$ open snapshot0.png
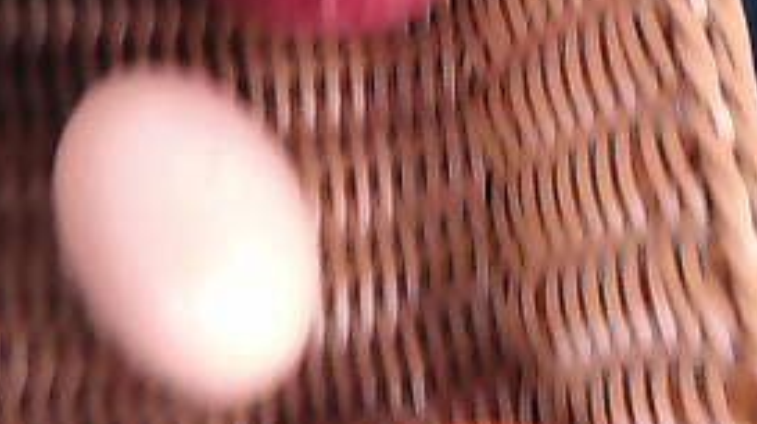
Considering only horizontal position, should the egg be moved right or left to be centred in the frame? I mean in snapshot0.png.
right
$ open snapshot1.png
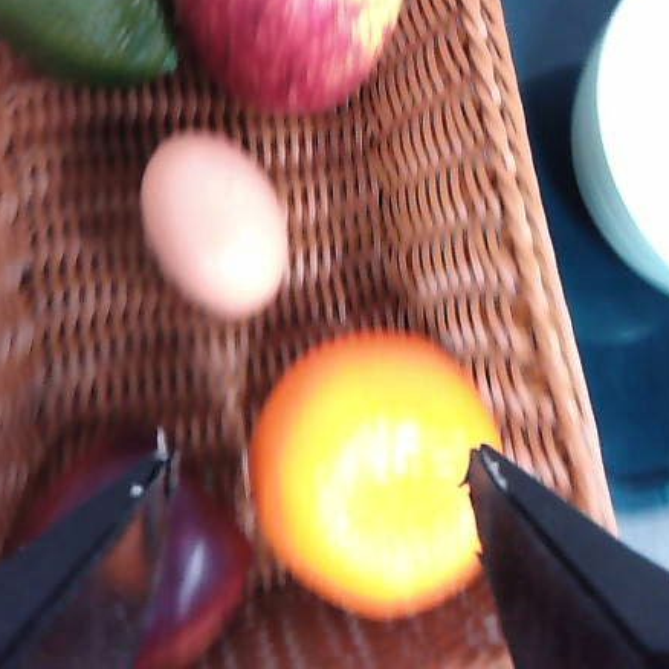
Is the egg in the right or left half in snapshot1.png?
left
